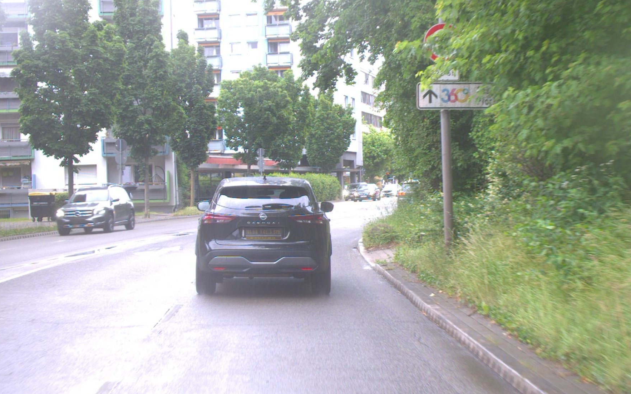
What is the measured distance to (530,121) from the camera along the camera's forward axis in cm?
1418

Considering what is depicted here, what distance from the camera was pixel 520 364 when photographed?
9996 millimetres

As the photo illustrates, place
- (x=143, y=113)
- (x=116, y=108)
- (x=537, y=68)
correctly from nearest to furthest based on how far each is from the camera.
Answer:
1. (x=537, y=68)
2. (x=116, y=108)
3. (x=143, y=113)

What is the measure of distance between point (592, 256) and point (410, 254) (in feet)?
34.1

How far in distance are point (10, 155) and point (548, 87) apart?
6170 cm

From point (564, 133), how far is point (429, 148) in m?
14.6

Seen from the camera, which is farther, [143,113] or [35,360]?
[143,113]

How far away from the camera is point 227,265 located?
15.4 meters

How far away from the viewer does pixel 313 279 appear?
15.5 metres

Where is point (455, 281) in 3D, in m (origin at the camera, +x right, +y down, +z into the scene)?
(1.80, 1.08, 15.72)

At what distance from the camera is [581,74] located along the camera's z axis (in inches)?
546

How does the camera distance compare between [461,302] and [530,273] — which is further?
[461,302]

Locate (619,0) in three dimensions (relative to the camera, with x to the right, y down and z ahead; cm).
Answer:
(342, -220, 1377)

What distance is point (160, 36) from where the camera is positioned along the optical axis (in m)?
61.9

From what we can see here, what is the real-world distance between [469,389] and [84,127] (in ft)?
133

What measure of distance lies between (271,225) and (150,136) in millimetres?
45796

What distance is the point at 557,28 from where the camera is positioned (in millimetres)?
13933

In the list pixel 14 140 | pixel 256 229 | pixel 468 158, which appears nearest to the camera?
pixel 256 229

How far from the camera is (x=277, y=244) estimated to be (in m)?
15.5

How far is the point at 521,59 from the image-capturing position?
563 inches

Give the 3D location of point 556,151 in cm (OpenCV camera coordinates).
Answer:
(276, -52, 1400)

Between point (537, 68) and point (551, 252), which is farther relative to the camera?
point (537, 68)

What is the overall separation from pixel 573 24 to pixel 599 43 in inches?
24.0
